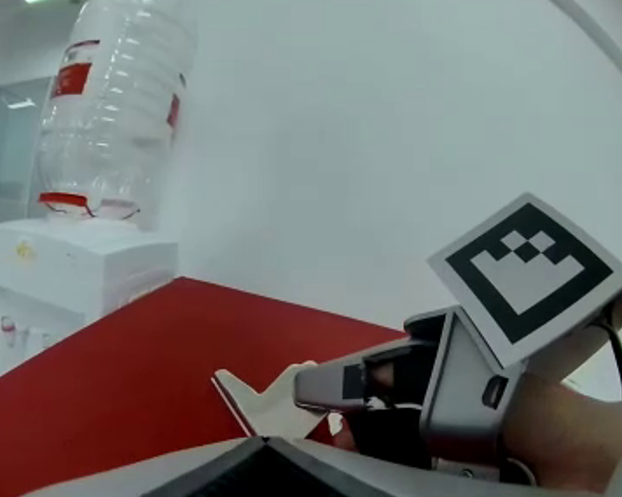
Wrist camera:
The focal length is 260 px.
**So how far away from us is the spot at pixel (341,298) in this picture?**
It's roughly 0.632 m from the lens.

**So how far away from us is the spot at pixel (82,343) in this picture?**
It's roughly 0.203 m from the lens.

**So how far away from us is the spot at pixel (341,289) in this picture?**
It's roughly 0.631 m from the lens.

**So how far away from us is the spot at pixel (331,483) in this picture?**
It's roughly 0.054 m from the lens.

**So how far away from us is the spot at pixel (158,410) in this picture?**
It's roughly 0.161 m from the lens.

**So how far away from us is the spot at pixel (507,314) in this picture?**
It's roughly 0.089 m from the lens.

